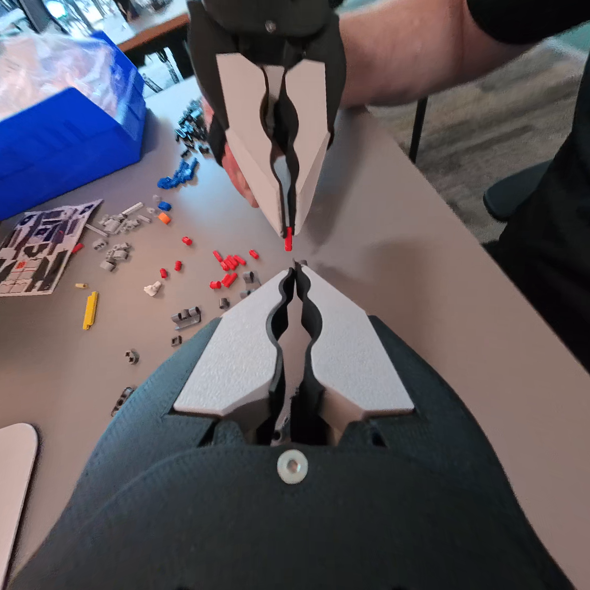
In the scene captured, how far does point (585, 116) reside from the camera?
0.596 ft

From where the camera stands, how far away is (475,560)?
0.126 feet

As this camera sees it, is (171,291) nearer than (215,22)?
No

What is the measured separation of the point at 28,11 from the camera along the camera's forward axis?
183.9cm

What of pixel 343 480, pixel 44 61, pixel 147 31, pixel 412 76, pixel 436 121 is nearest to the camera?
pixel 343 480

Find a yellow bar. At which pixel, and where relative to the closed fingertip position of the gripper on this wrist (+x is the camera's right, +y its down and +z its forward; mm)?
(90,309), offset (-210, 31, 103)

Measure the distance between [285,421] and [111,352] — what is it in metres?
0.18

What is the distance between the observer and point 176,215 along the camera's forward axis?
0.30m

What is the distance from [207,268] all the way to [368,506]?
23.4cm

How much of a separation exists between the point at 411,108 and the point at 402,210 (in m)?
1.68

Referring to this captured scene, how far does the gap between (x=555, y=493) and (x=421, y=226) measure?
0.18 meters

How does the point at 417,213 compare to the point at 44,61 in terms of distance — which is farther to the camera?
the point at 44,61

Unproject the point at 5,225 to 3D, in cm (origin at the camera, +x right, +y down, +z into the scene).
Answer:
(-46.4, -11.2, 39.7)

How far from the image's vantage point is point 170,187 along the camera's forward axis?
1.058 feet

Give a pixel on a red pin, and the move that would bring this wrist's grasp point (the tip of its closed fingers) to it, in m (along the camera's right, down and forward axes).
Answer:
[288,240], offset (-0.004, -0.018, 0.001)

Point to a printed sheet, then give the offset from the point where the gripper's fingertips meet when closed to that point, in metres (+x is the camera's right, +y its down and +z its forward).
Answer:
[38,249], offset (-0.349, -0.047, 0.185)

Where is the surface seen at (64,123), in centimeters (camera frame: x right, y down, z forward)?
(-28.8, -21.5, 31.0)

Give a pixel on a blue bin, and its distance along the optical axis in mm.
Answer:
(64,150), 337 mm

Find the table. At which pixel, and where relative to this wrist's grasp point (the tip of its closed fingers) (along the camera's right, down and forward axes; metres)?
[399, 255], offset (0.084, -0.016, 0.048)

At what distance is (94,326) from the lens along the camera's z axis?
0.818 feet

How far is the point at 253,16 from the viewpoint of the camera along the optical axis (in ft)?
0.45

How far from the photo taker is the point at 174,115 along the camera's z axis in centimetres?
42.0
